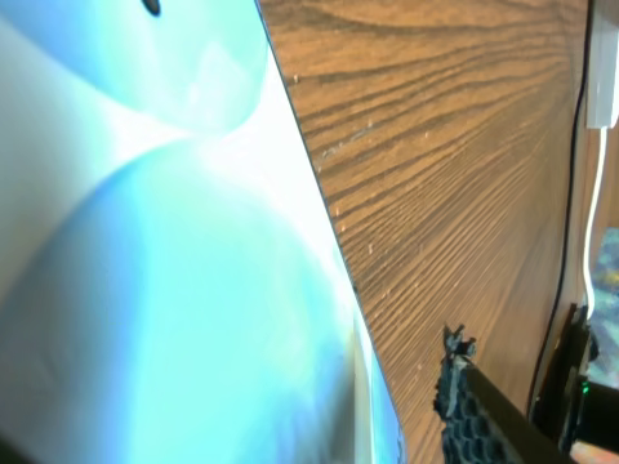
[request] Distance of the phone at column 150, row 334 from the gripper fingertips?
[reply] 4.3 centimetres
